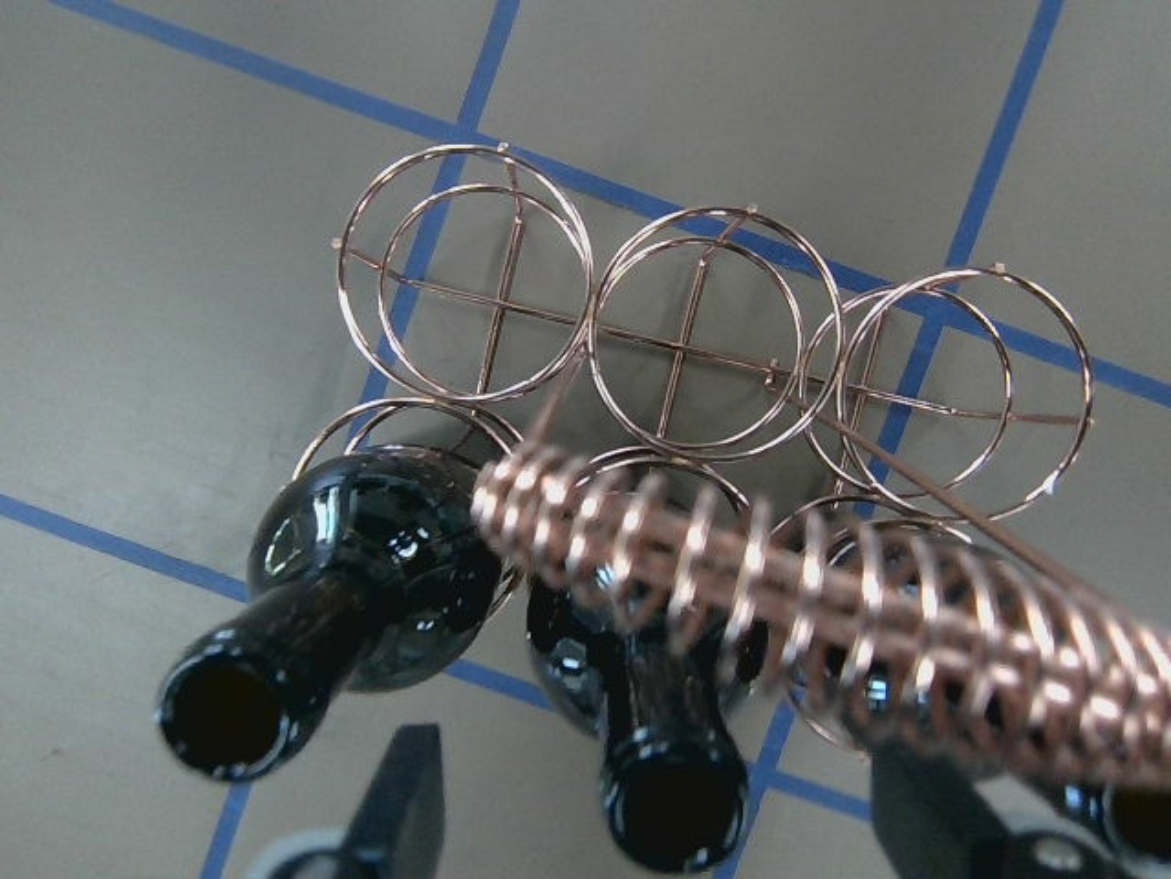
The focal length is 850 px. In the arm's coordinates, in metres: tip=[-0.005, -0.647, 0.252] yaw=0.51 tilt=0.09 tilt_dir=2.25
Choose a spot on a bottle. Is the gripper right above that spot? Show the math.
Bottle: pixel (372, 568)
Spot straight below the gripper: (653, 753)
Gap right in the image ≈ -0.067 m
Gap up in the image ≈ 0.028 m
Image right, in the arm's axes = (cos(yaw), sin(yaw)) = (cos(0.51), sin(0.51)) = (0.873, 0.488)
Image up, in the arm's axes = (-sin(yaw), cos(yaw)) = (-0.488, 0.873)
Move = gap right × image right + gap up × image up = -0.067 × (0.873, 0.488) + 0.028 × (-0.488, 0.873) = (-0.072, -0.008) m
Goal = tip + move = (-0.005, -0.647) + (-0.072, -0.008) = (-0.077, -0.655) m
Length of the move = √((-0.072)² + (-0.008)²) = 0.072 m
Lined up (within 0.02 m)? 0.072 ≥ 0.02, so no
